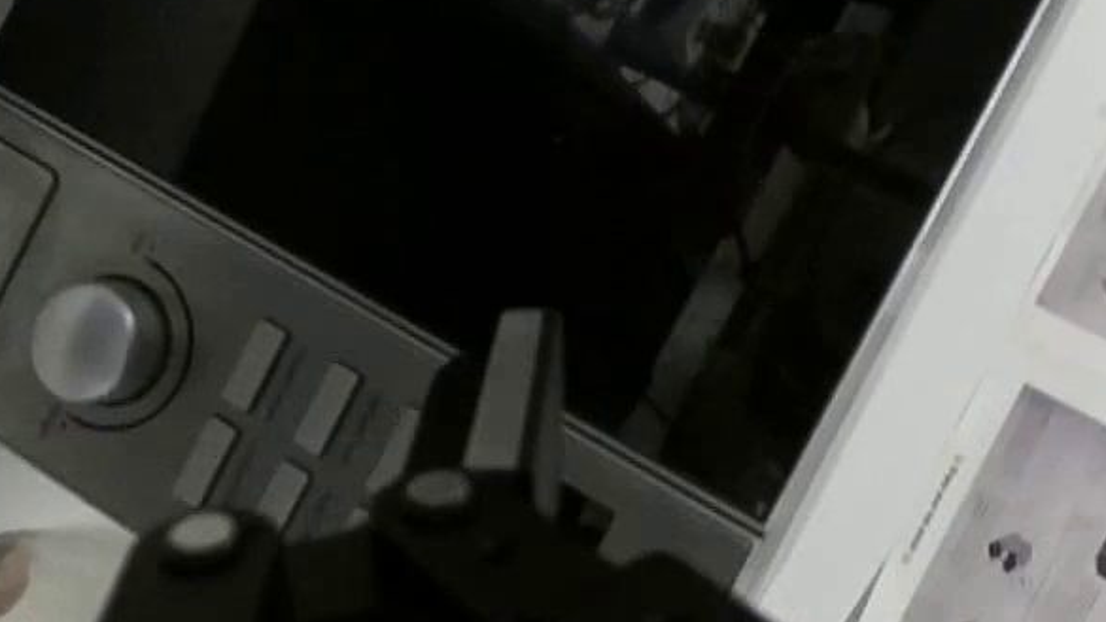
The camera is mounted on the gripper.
(1) what is distance of the round knob to the camera
(in inches) Roughly is fine.
Solution: 13 inches
(2) is the round knob over 2.9 inches wide
Reply YES or NO.
Solution: NO
